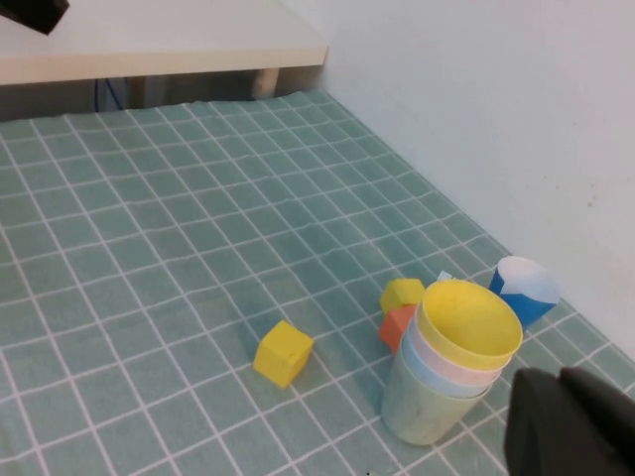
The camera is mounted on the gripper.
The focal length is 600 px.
[request] What's the camera depth reading for point x=79, y=345?
1) 233 mm
2) 492 mm
[reply] 2
[request] What's the camera depth reading for point x=24, y=272?
1) 324 mm
2) 537 mm
[reply] 2
[request] What's the camera depth reading for point x=274, y=42?
1) 920 mm
2) 1392 mm
[reply] 1
[request] What's the camera depth reading for point x=310, y=442?
1) 909 mm
2) 472 mm
3) 3375 mm
4) 1751 mm
[reply] 2
[request] What's the camera depth reading for point x=627, y=210?
1) 1082 mm
2) 608 mm
[reply] 2
[request] What's the camera depth reading for point x=257, y=63?
1) 1841 mm
2) 905 mm
3) 1290 mm
4) 634 mm
[reply] 2
